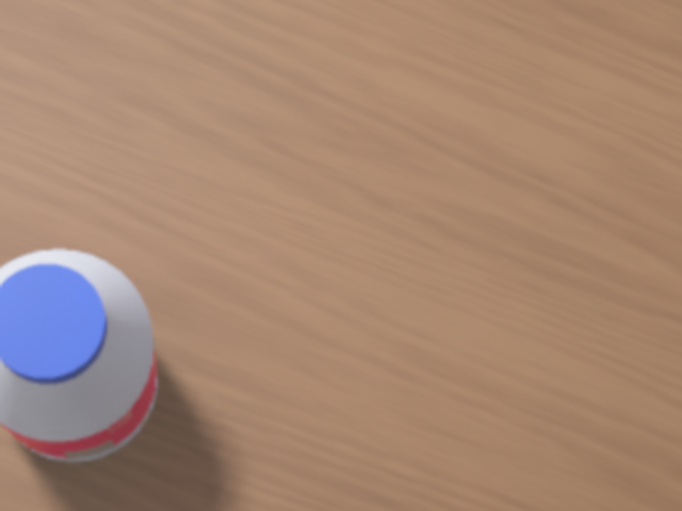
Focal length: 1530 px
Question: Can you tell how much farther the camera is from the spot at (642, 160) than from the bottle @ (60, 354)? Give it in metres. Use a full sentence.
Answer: The depth gap between the bottle @ (60, 354) and the farther spot at (642, 160) is 0.154 metres.

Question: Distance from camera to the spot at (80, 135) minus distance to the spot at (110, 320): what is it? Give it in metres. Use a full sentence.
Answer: Measured from the camera, the spot at (80, 135) sits behind the spot at (110, 320) by 0.114 metres.

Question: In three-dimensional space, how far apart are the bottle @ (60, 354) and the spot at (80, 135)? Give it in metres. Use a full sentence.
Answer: The distance of the bottle @ (60, 354) from the spot at (80, 135) is about 0.152 metres.

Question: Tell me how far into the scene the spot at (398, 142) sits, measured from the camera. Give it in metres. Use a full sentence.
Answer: The scene depth at the spot at (398, 142) is 0.543 metres.

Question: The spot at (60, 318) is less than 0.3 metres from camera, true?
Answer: No

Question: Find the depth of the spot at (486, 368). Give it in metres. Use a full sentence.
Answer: The distance between the lens and the spot at (486, 368) is 0.529 metres.

